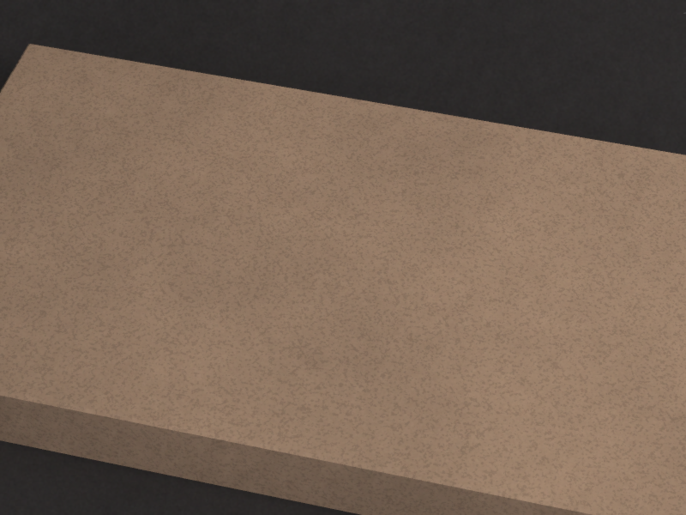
Along the camera's optical axis, how much farther is the point at (210, 102) than the point at (275, 372)? In inches, please. Leave out the unit. 3.0
Along the camera's optical axis, how much farther is the point at (543, 71) than the point at (561, 354)? In inches, please. Leave out the unit. 4.6
Give an estimate of the distance between the point at (219, 188) and the point at (105, 417). In inches, please. Leave out the unit. 3.5
I'd like to know the distance between the point at (210, 102) and the point at (561, 354). In inches, please. Leave out the unit. 5.5
please estimate depth for the point at (219, 188)
In inches, please. Leave out the unit. 19.6
Checking: how far is the point at (673, 291) from my camera right now? In inches, please. Leave out the unit. 18.6
